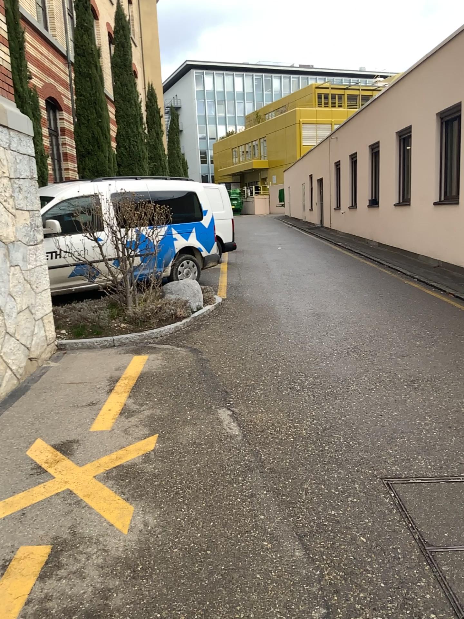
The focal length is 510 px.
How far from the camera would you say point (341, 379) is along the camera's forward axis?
4.30 m

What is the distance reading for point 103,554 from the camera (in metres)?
2.26

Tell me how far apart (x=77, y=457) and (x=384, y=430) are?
77.3 inches

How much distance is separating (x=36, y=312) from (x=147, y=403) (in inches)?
63.7

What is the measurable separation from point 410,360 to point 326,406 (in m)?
1.44

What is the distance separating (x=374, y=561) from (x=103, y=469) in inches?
58.9

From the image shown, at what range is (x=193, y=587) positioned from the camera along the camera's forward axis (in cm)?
207

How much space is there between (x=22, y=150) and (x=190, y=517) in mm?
3576

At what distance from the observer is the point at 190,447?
322 centimetres

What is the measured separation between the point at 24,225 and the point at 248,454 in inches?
116

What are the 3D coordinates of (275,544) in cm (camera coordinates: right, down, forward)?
(20, 108, 230)

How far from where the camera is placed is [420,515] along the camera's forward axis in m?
2.48

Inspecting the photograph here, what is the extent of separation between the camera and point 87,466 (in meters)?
2.82

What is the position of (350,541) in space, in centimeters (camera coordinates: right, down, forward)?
(54, 107, 231)

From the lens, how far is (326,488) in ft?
8.96

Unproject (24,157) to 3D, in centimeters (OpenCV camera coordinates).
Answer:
(-185, -130, 460)

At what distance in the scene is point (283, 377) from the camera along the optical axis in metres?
4.36

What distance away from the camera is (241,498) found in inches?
105
